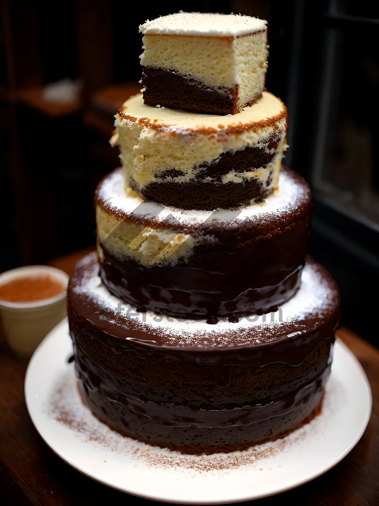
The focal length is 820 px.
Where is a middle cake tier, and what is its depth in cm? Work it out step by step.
Position in the image: (202, 251)
Edge pixels: (98, 249), (304, 251)
Size in the image = √((304 - 98)² + (251 - 249)²) = 206 px
True size ≈ 15.6 cm
Distance = focal length · true size / size in the image = 820 · 15.6 / 206 = 62.1 cm
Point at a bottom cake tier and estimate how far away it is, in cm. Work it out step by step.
Position in the image: (203, 365)
Edge pixels: (75, 365), (328, 367)
Size in the image = √((328 - 75)² + (367 - 365)²) = 253 px
True size ≈ 19.7 cm
Distance = focal length · true size / size in the image = 820 · 19.7 / 253 = 63.8 cm
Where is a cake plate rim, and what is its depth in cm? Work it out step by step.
Position in the image: (194, 479)
Edge pixels: (35, 426), (353, 447)
Size in the image = √((353 - 35)² + (447 - 426)²) = 319 px
True size ≈ 25.6 cm
Distance = focal length · true size / size in the image = 820 · 25.6 / 319 = 65.8 cm
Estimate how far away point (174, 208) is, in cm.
61.7
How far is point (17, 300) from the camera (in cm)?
78.7
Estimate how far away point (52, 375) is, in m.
0.739
